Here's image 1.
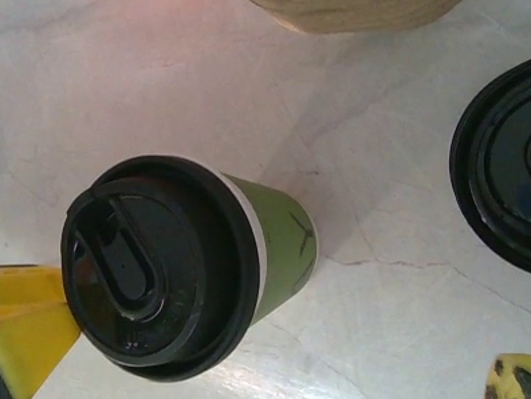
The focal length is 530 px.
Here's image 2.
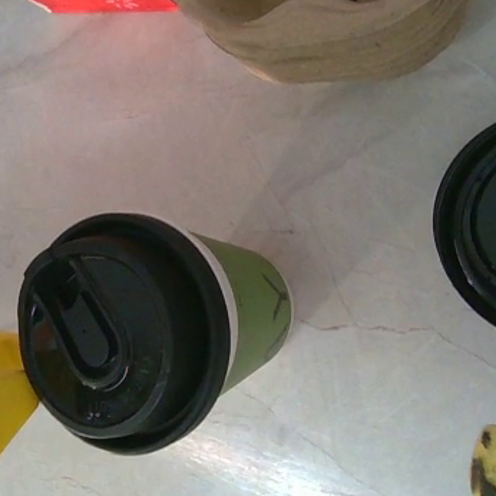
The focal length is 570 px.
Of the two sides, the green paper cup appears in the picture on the left.
